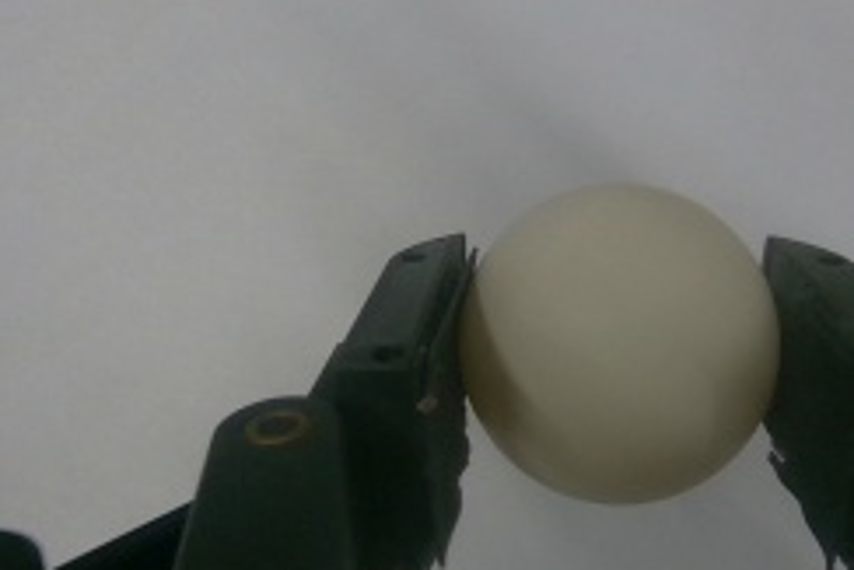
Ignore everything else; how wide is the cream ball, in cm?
3.7 centimeters

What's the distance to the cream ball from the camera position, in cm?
8.3 centimeters

